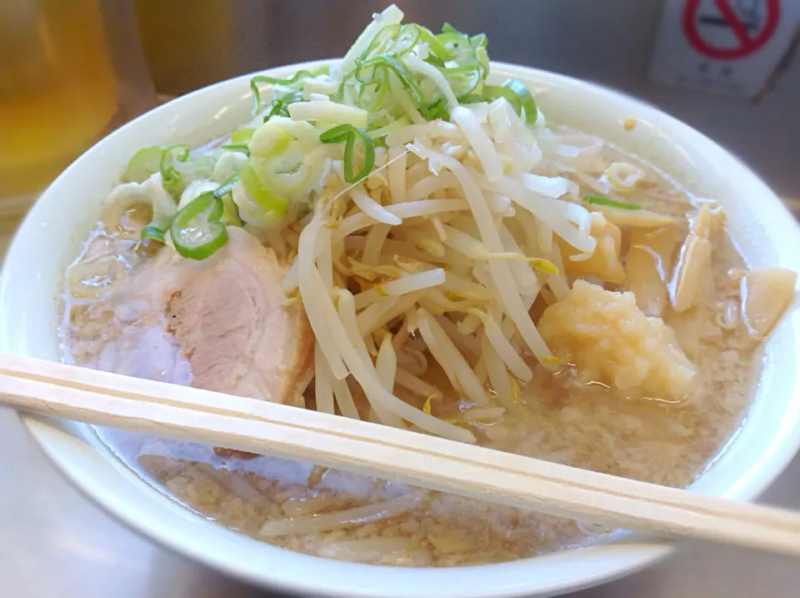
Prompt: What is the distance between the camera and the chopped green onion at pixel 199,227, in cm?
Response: Its depth is about 28.1 cm.

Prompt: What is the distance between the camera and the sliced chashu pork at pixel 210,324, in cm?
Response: Its depth is about 27.4 cm.

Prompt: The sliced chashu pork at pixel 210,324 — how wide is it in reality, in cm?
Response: 6.0 cm, roughly.

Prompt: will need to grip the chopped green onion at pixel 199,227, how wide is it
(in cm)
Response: roughly 1.6 cm

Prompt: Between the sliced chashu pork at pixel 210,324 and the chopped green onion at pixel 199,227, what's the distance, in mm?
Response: They're about 28 mm apart.

